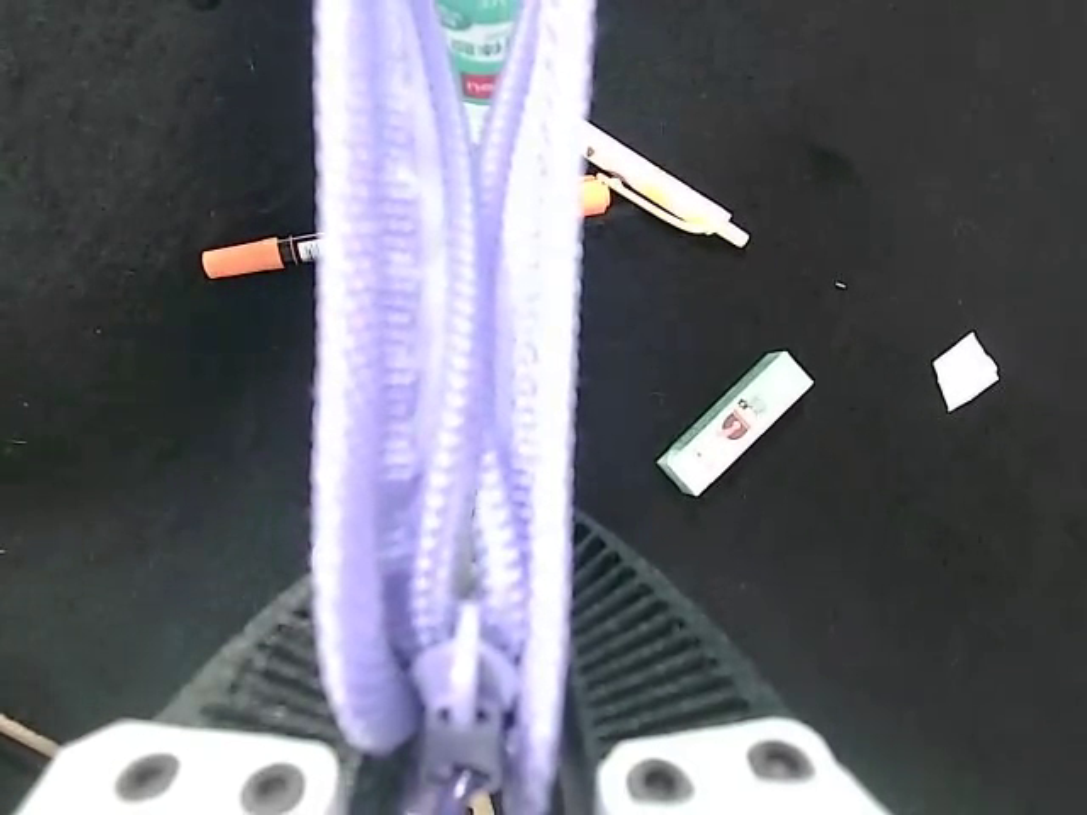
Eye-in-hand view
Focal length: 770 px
With the gripper opened to 0.035 m, will the white paper scrap at pixel (967, 372) fit between the fingers? (Y/N)
Y
What is the distance between the camera and the orange cap at pixel (274, 255)?
0.272 m
